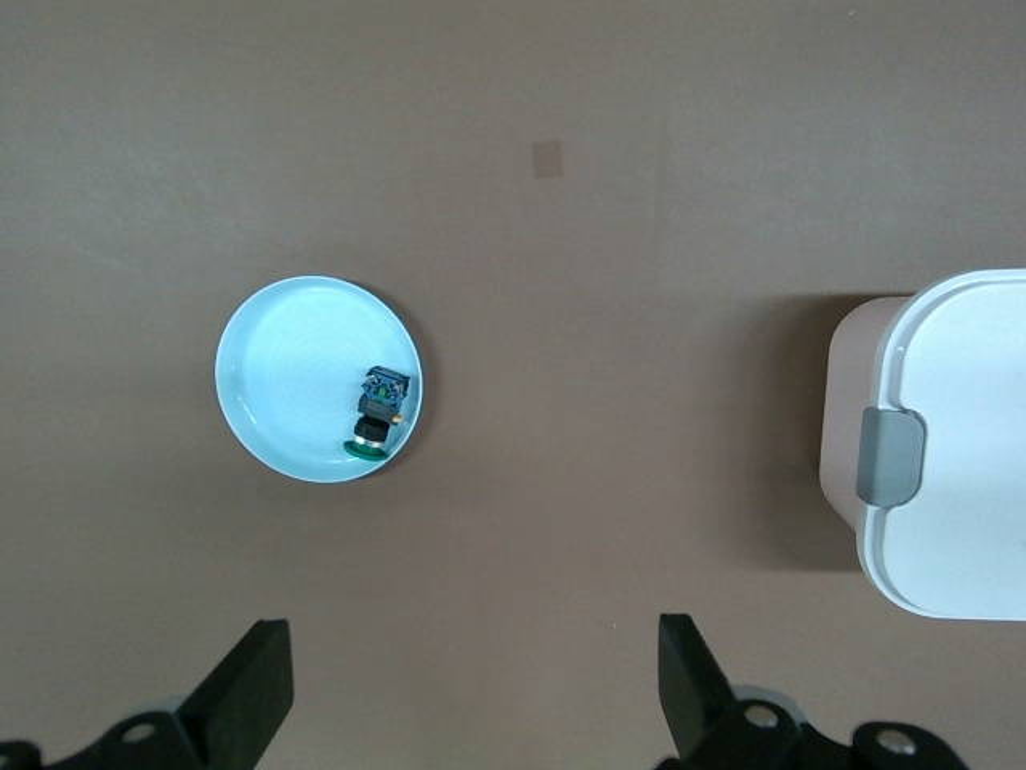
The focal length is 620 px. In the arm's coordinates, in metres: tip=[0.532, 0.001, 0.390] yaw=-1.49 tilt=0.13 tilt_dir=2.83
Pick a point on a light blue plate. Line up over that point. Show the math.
Light blue plate: at (297, 352)
Going straight down, the gripper lands at: (527, 370)
Offset right in the picture: about -0.206 m
Offset up in the picture: about 0.020 m
Picture right, in the arm's axes = (cos(yaw), sin(yaw)) = (cos(-1.49), sin(-1.49)) = (0.081, -0.997)
Picture up, in the arm's axes = (-sin(yaw), cos(yaw)) = (0.997, 0.081)
Move = offset right * picture right + offset up * picture up = -0.206 * (0.081, -0.997) + 0.020 * (0.997, 0.081) = (0.003, 0.207) m
Goal = tip + move = (0.532, 0.001) + (0.003, 0.207) = (0.535, 0.208) m
Distance to move = sqrt(0.003^2 + 0.207^2) = 0.207 m
Already lined up (within 0.02 m)? 0.207 >= 0.02, so no
